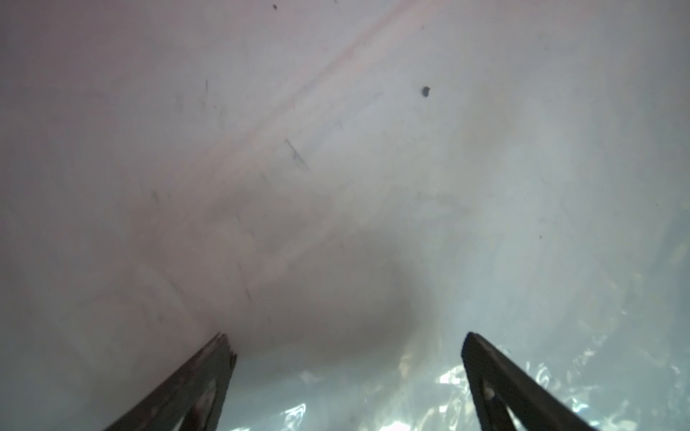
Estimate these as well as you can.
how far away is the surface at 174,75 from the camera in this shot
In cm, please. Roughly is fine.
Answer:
11 centimetres.
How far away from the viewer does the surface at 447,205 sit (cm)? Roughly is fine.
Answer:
13 centimetres.
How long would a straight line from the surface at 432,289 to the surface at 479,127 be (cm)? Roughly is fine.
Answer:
9 centimetres.
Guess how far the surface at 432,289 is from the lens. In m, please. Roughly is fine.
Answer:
0.12 metres.
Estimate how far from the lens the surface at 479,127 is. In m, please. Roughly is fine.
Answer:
0.13 metres.
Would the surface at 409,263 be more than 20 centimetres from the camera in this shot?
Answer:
No.
